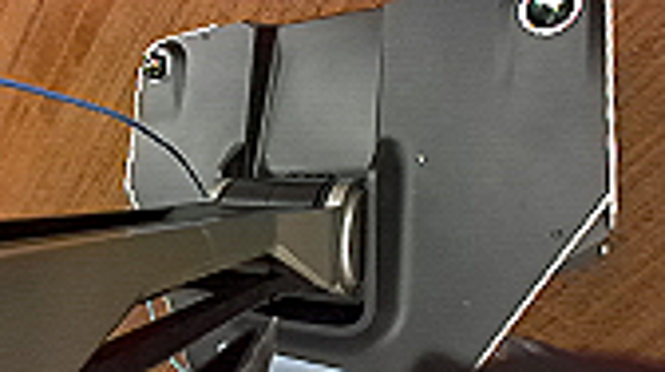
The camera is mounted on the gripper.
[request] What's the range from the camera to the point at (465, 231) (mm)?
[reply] About 388mm
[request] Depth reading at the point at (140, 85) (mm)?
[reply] About 581mm
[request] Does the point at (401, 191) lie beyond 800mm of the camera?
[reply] No
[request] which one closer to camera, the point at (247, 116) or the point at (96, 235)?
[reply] The point at (96, 235)
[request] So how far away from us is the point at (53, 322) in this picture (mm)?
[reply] About 151mm
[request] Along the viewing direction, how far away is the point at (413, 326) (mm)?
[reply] About 393mm
